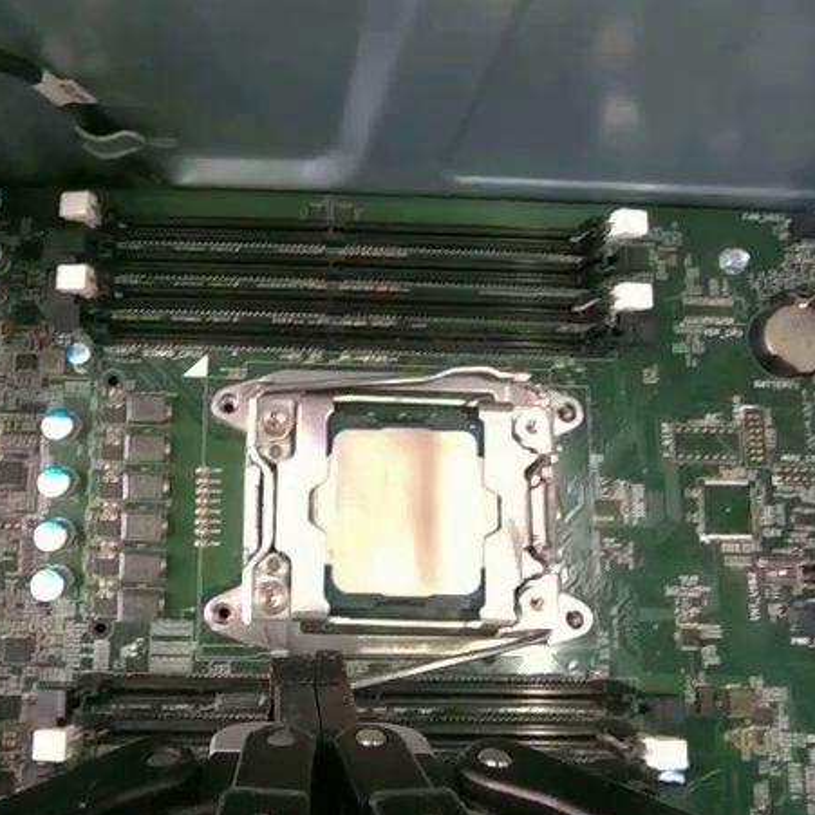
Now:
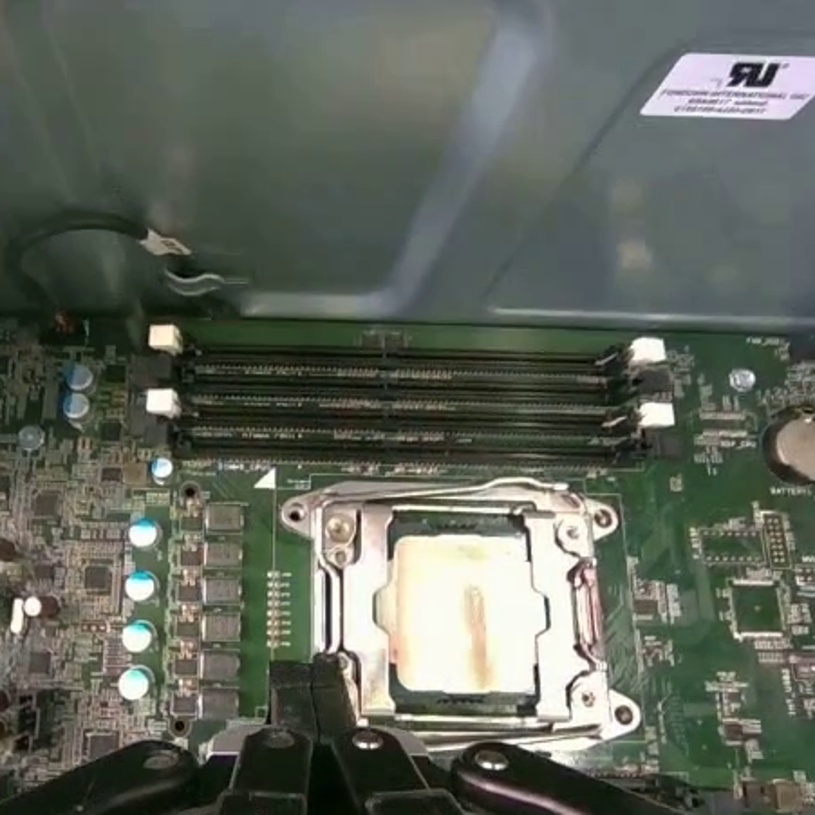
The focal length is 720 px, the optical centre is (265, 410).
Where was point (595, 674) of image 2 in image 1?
[547, 578]
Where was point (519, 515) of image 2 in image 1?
[474, 408]
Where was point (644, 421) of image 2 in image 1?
[618, 305]
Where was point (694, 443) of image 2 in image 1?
[674, 331]
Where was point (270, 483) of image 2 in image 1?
[201, 371]
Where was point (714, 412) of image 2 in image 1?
[700, 297]
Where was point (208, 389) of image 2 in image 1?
[134, 267]
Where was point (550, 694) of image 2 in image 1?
[496, 598]
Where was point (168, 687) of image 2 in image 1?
[88, 588]
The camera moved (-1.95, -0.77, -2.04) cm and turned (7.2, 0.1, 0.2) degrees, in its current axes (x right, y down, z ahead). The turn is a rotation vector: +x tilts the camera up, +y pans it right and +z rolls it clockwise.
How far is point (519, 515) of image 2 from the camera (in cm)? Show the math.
Match in image 1: (474, 408)
Lens distortion: small
With the camera's turn undone = (474, 408) rotated by (-7.2, -0.1, -0.2) degrees = (474, 498)
Parallax in x = 474 - 519 = -45 px
Pixels from centre = 474 - 265 = 209 px
Depth = (focal length * move right - pixels from centre * move ahead) / parallax = (720 * (-1.95) - 209 * (-2.04)) / (-45) = (-1404 - (-426.36)) / (-45) = -977.64 / (-45) = 21.7 cm
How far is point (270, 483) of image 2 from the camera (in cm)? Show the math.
Match in image 1: (201, 371)
Lens distortion: small
With the camera's turn undone = (201, 371) rotated by (-7.2, -0.1, -0.2) degrees = (200, 462)
Parallax in x = 200 - 270 = -70 px
Pixels from centre = 200 - 265 = -65 px
Depth = (focal length * move right - pixels from centre * move ahead) / parallax = (720 * (-1.95) - (-65) * (-2.04)) / (-70) = (-1404 - 132.6) / (-70) = -1536.6 / (-70) = 22.0 cm
